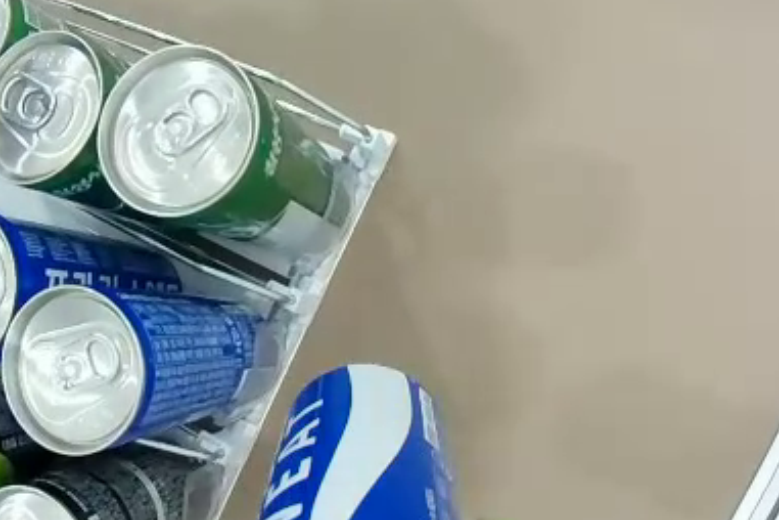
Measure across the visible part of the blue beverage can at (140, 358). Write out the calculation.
Physical size: about 4.5 cm
Endpoints: (133, 438), (147, 296)
Size in pixels = sqrt((147 - 133)^2 + (438 - 296)^2) = 143 px
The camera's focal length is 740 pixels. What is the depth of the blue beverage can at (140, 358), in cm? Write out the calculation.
Distance = focal length * physical size / size in pixels = 740 * 4.5 / 143 = 23.3 cm
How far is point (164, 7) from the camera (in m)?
0.36
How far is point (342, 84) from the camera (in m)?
0.34
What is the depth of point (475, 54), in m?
0.33
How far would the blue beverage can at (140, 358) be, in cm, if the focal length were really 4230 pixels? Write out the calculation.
Distance = focal length * physical size / size in pixels = 4230 * 4.5 / 143 = 133.1 cm
